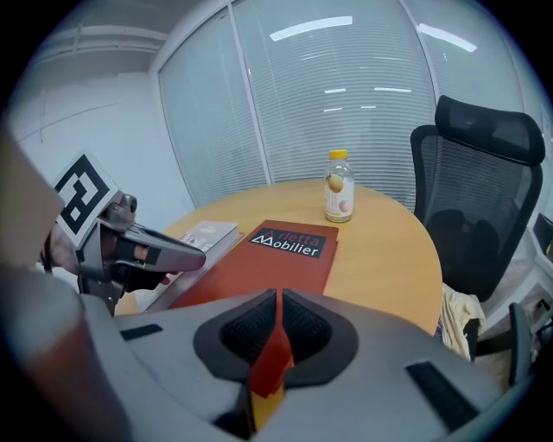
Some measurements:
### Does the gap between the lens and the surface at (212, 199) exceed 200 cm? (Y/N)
N.

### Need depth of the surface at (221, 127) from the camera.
Depth: 80.5 cm.

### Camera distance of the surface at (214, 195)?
The camera is 119.7 cm from the surface at (214, 195).

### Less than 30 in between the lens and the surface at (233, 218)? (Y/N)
Y.

